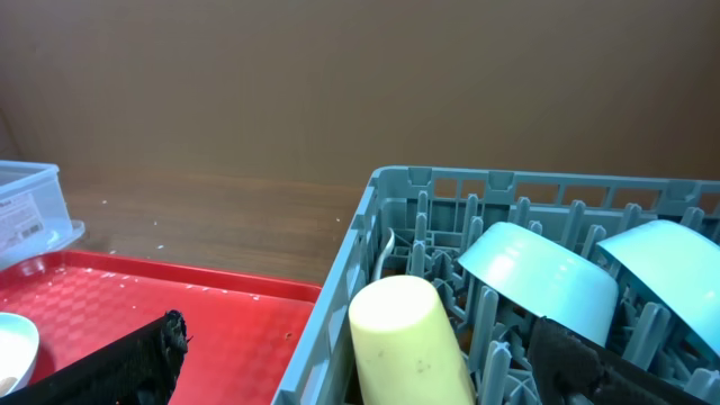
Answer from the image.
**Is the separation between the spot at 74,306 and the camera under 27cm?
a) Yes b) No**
b

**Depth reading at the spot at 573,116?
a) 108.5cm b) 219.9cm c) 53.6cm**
c

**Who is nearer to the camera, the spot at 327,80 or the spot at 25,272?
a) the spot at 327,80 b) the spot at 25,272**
b

